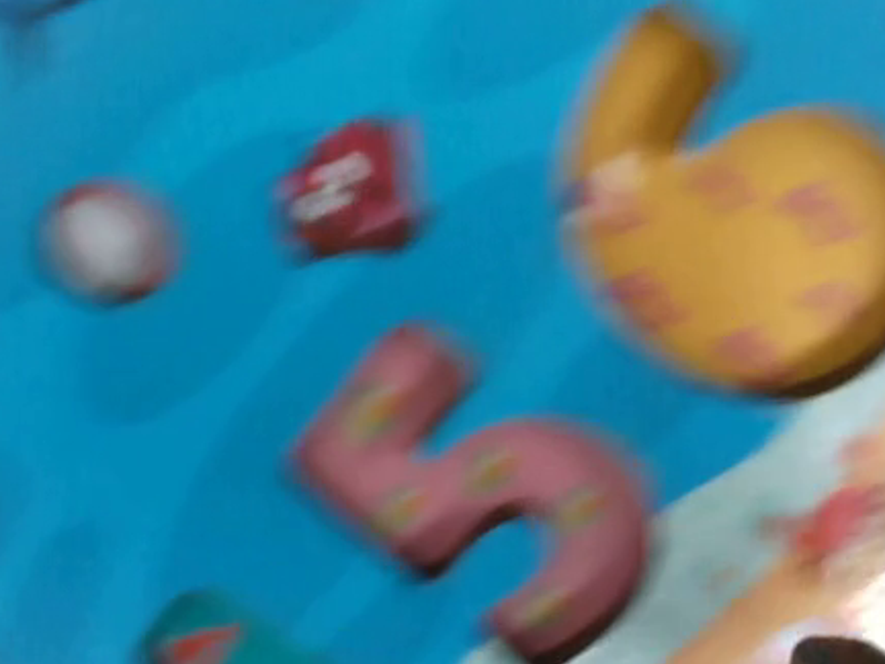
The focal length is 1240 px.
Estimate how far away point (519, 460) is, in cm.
12.4
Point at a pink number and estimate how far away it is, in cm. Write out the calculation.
Location: (537, 468)
Edge pixels: (349, 379), (625, 601)
Size in the image = √((625 − 349)² + (601 − 379)²) = 354 px
Actual size ≈ 3.7 cm
Distance = focal length × actual size ÷ size in the image = 1240 × 3.7 ÷ 354 = 13.0 cm
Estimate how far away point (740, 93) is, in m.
0.11
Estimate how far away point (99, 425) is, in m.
0.12
